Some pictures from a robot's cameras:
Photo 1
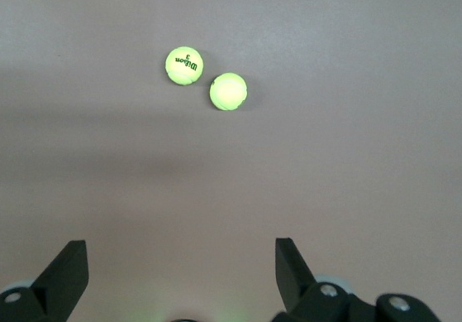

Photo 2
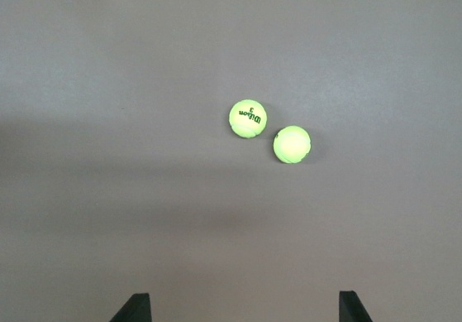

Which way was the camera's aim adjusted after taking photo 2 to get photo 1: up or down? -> down
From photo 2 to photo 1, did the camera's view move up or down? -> down
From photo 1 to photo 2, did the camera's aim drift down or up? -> up
